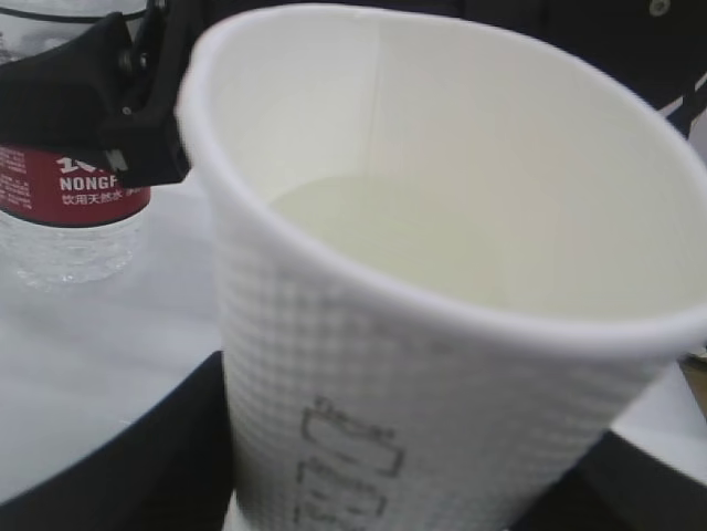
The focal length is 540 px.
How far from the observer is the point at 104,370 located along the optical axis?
0.24m

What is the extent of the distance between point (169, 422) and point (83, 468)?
0.01 meters

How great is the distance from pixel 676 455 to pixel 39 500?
0.936 feet

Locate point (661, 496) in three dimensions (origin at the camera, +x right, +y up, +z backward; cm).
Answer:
(3.7, -3.0, -6.6)

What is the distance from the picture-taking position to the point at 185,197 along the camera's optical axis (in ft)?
1.15

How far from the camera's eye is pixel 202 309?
279mm

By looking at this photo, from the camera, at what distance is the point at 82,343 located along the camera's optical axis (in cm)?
24.7

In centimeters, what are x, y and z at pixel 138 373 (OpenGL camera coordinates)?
(-9.5, -5.5, -24.1)

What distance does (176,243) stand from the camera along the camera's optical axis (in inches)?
12.33

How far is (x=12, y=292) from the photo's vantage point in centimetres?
26.0

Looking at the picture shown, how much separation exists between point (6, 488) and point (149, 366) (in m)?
0.07

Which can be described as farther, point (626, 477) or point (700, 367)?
point (700, 367)

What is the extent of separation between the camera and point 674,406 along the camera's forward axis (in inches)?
11.33

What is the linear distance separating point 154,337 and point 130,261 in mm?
57

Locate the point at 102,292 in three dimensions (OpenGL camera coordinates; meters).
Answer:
(-0.125, -0.022, -0.273)

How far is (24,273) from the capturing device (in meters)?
0.27

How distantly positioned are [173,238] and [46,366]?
10.3 cm

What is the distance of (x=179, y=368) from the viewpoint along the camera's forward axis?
0.812ft

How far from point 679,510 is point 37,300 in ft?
0.89
